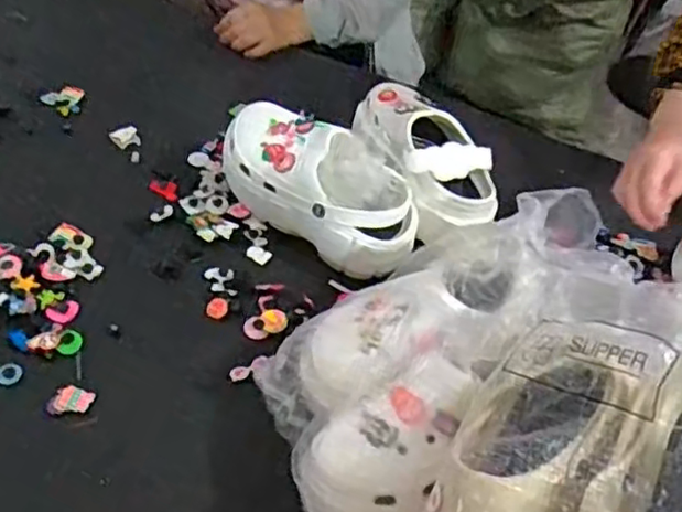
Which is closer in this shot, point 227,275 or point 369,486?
point 369,486

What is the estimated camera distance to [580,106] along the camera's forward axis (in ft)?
7.10

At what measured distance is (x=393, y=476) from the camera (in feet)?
1.76

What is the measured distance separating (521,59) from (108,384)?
1701mm

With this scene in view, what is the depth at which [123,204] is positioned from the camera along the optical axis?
0.81 metres

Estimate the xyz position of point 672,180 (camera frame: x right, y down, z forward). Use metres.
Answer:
(0.349, -0.079, 0.762)

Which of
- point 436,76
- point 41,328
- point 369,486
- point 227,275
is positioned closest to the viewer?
point 369,486

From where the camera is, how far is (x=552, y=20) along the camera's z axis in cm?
192.8

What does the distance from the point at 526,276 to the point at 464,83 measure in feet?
5.58

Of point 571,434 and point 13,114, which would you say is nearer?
point 571,434

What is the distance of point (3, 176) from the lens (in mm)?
803

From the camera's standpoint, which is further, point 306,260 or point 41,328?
point 306,260

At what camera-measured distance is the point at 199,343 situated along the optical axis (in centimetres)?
69.9

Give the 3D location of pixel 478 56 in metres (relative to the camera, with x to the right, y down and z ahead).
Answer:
(0.405, -0.585, 2.127)

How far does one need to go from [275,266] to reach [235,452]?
0.660 feet

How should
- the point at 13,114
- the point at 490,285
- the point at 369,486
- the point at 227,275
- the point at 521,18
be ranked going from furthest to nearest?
the point at 521,18 > the point at 13,114 > the point at 227,275 > the point at 490,285 > the point at 369,486

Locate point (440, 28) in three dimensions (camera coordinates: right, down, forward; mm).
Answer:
(295, -676, 2147)

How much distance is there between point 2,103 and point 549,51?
152.4 cm

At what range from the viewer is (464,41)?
84.20 inches

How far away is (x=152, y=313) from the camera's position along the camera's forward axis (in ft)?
2.33

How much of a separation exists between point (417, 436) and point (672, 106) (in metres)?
0.51

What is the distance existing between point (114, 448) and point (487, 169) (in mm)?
470

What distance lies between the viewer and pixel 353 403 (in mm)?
564
